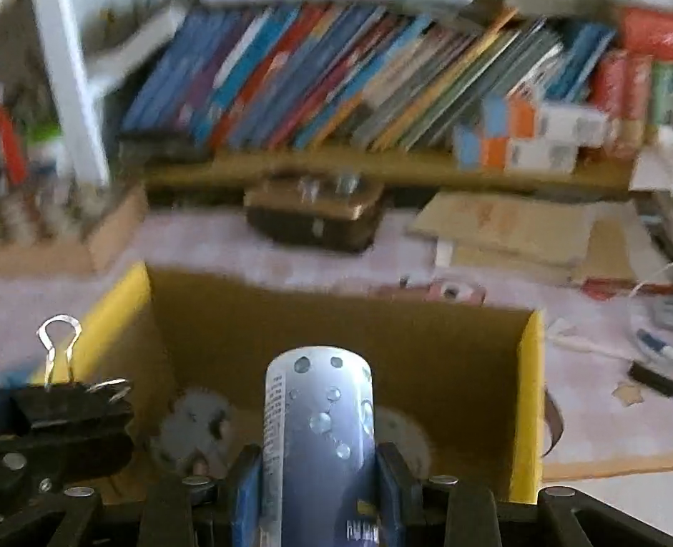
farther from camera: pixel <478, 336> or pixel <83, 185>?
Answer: Farther: pixel <83, 185>
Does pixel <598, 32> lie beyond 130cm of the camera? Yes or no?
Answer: no
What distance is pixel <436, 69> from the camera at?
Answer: Maybe 60.8cm.
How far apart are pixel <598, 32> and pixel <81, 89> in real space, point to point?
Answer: It comes to 63.6cm.
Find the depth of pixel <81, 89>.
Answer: 56.9cm, roughly.
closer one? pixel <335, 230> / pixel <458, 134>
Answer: Closer: pixel <335, 230>
